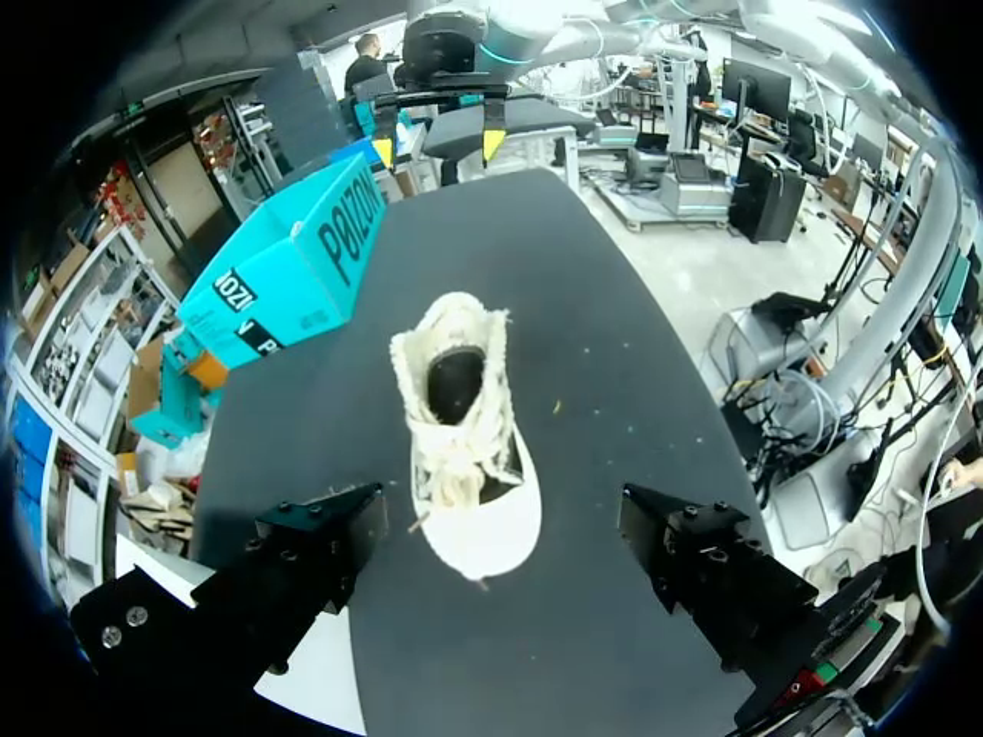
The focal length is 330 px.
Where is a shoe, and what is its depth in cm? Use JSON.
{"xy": [476, 484], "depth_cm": 20.0}
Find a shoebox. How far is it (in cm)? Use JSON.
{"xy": [278, 287], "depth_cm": 34.0}
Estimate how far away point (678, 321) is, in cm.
123.0
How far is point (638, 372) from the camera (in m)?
0.301
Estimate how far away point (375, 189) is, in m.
0.576
